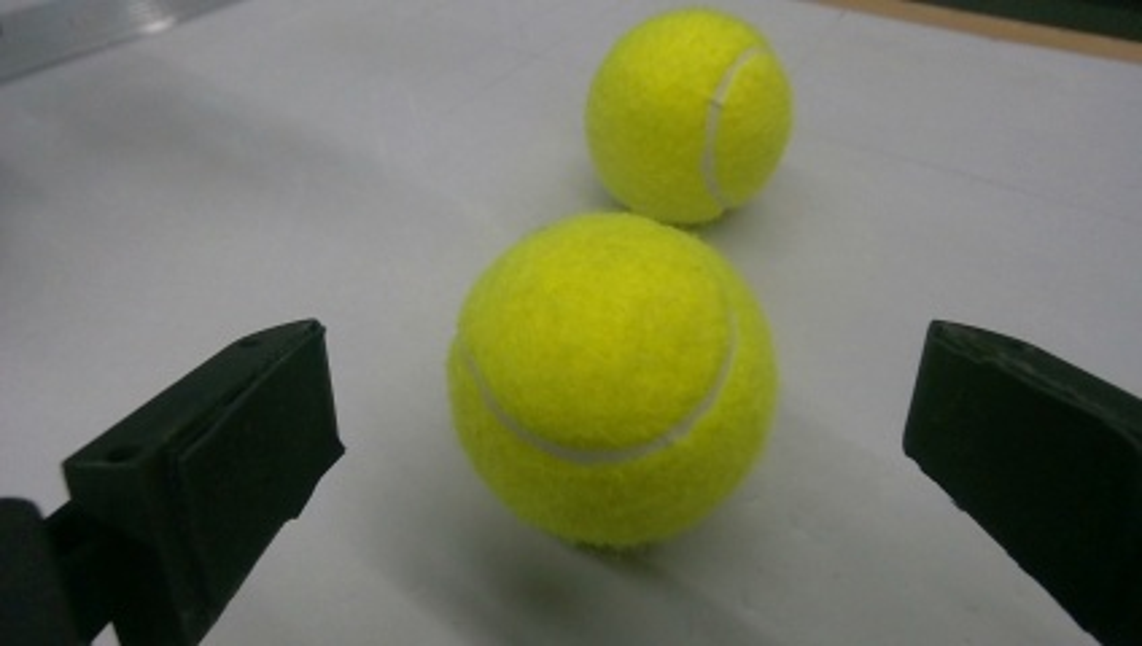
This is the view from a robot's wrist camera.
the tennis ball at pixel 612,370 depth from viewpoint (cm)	9.1
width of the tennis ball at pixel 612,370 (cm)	5.8
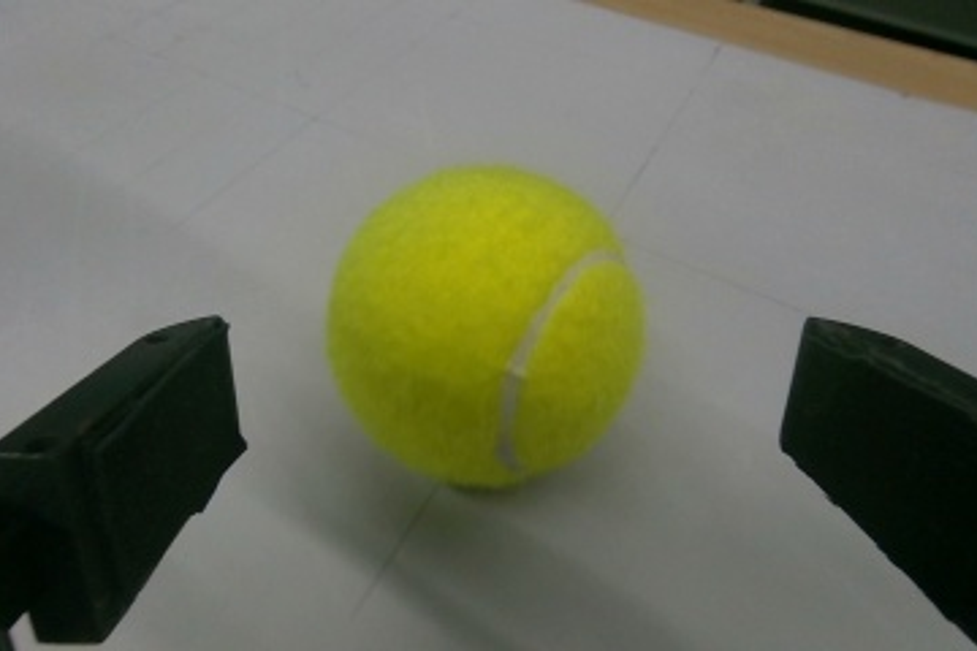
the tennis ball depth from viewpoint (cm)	9.7
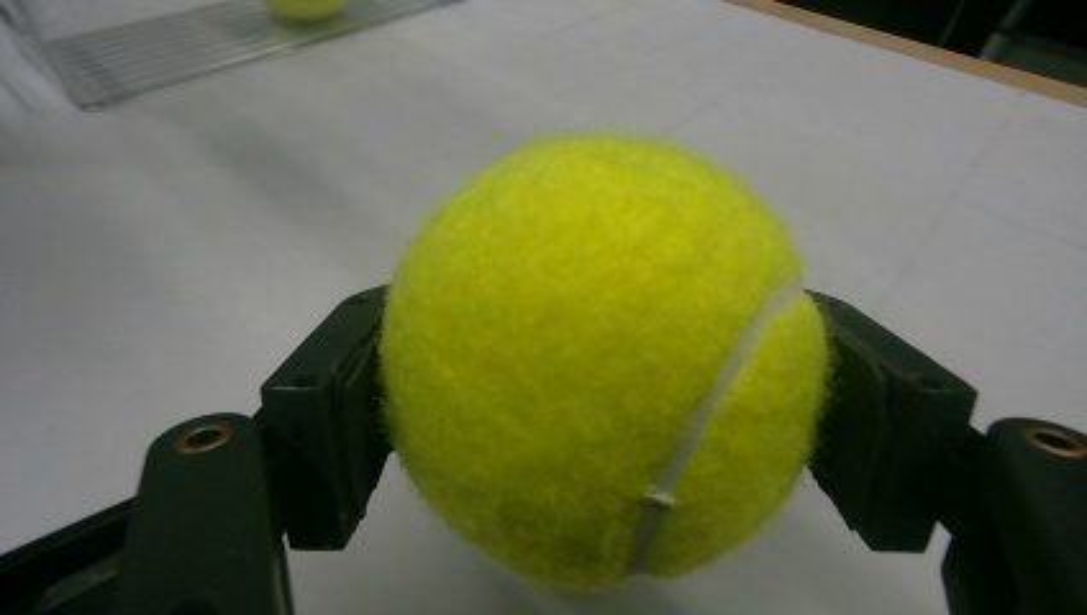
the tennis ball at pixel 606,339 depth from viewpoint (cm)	5.3
